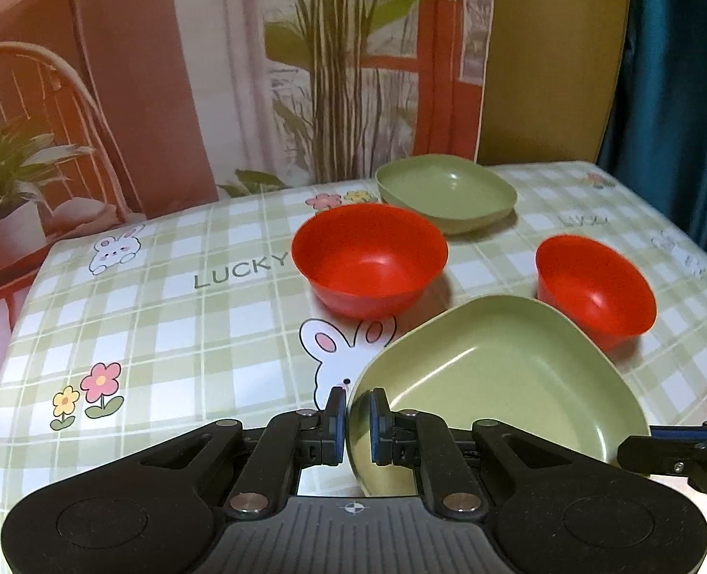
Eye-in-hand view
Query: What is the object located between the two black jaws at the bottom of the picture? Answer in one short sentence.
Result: It is a shallow light green dish with a rounded square shape.
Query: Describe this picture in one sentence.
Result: A black gripper reaches over a table with a green and white checked covering, where two red bowls and two light green dishes sit in front of a printed backdrop.
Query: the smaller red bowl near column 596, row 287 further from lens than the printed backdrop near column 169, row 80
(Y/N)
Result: N
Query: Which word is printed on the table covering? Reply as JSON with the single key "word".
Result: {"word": "LUCKY"}
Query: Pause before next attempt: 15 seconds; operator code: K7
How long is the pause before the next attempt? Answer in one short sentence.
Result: The pause is 15 seconds.
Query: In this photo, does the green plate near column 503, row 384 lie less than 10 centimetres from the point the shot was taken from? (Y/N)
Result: N
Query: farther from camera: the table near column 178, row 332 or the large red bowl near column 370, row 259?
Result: large red bowl
